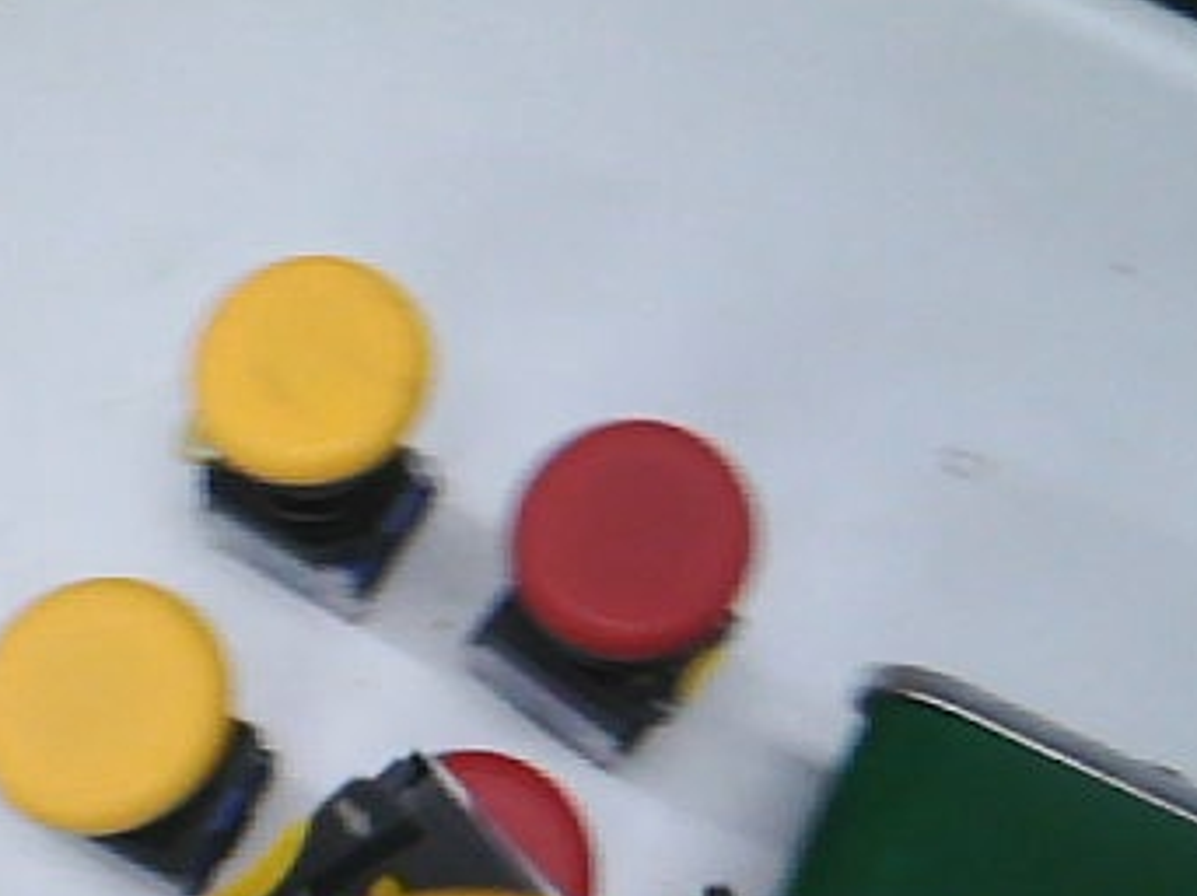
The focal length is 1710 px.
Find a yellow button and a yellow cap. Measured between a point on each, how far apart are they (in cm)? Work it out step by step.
Yellow button: at (99, 719), depth: about 24.7 cm
Yellow cap: at (316, 348), depth: about 26.5 cm
Difference in the image plane: about 6.4 cm
Depth difference = 26.5 - 24.7 = 1.8 cm
Total distance = sqrt(difference in the image plane^2 + depth difference^2) = sqrt(6.4^2 + 1.8^2) = 6.6 cm
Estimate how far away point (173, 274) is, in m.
0.353
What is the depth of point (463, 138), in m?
0.364
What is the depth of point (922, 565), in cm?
33.7
